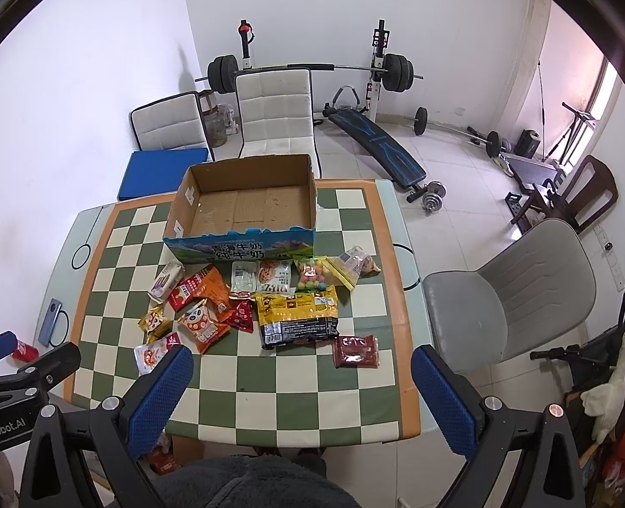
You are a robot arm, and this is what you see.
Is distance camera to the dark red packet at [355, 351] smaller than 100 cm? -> Yes.
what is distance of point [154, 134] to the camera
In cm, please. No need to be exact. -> About 106 cm.
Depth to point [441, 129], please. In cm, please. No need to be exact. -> About 216 cm.
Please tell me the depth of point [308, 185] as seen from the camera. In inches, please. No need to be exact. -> About 27 in.
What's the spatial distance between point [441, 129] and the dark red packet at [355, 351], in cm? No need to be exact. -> About 250 cm.
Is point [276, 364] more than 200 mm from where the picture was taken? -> Yes.
